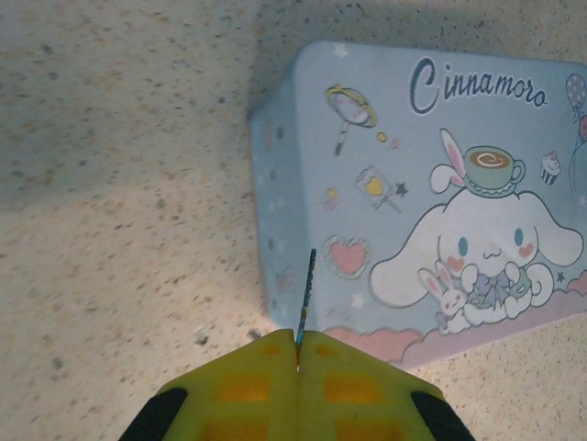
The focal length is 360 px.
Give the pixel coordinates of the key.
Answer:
[305, 294]

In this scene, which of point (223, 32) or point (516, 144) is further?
point (223, 32)

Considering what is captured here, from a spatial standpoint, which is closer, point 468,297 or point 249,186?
point 468,297

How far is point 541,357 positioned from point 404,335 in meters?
0.220

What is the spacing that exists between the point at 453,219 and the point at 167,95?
0.484ft

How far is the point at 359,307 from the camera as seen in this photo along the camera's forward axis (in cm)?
13.3

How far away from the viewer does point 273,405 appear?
0.060 metres

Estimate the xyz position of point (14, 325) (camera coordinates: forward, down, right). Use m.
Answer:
(0.155, 0.046, -0.123)

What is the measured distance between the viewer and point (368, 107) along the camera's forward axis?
0.133 m

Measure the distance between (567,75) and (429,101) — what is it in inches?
3.54

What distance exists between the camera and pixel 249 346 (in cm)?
8.1

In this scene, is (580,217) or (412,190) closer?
(412,190)

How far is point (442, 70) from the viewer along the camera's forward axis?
5.74 inches

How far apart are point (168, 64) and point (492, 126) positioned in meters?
0.157

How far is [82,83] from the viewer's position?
0.165 m

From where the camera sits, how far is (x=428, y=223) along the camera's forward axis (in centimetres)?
14.5

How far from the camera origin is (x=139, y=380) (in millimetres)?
174

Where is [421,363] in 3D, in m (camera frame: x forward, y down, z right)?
(0.144, 0.058, 0.052)
